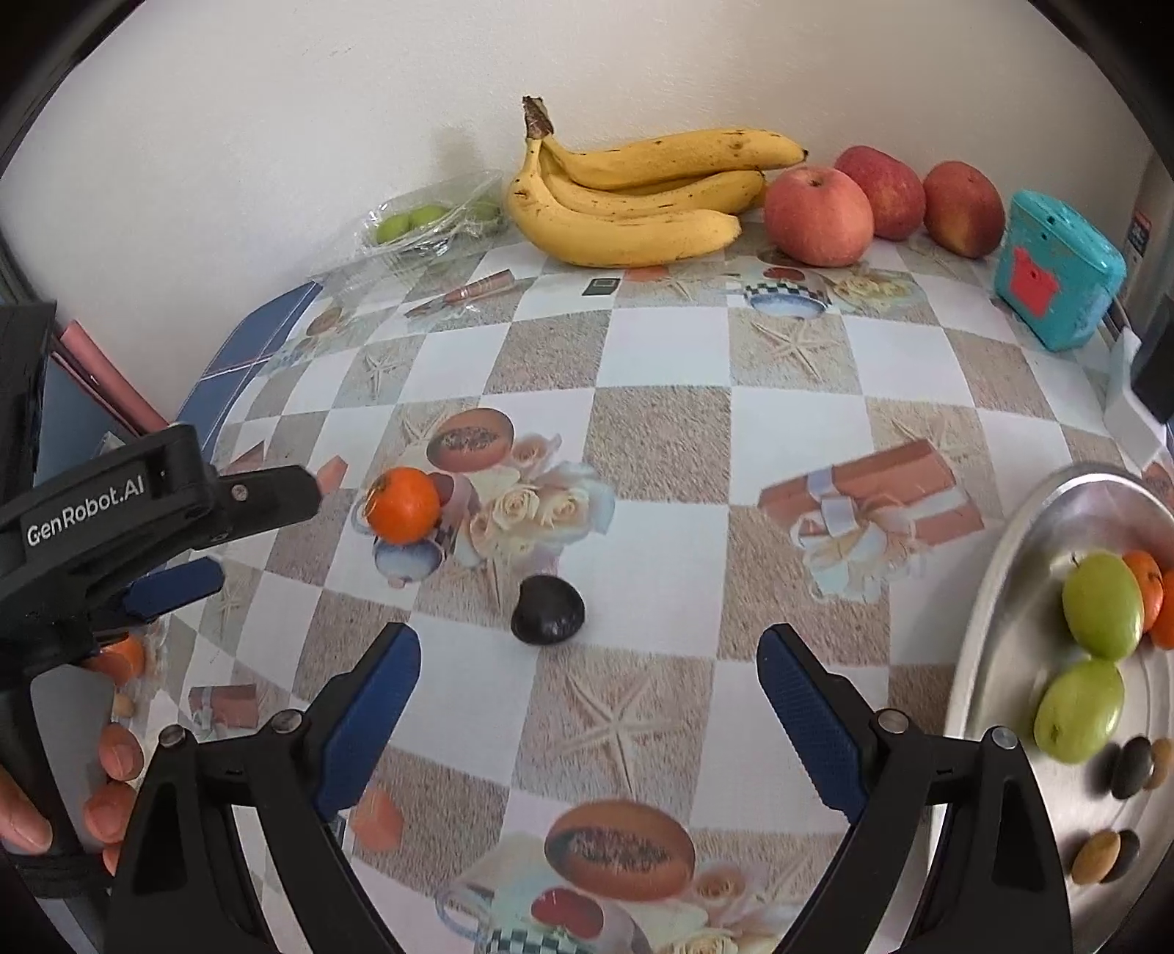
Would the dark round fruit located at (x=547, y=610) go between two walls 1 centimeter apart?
No
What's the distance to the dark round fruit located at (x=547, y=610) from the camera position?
Roughly 0.154 meters.
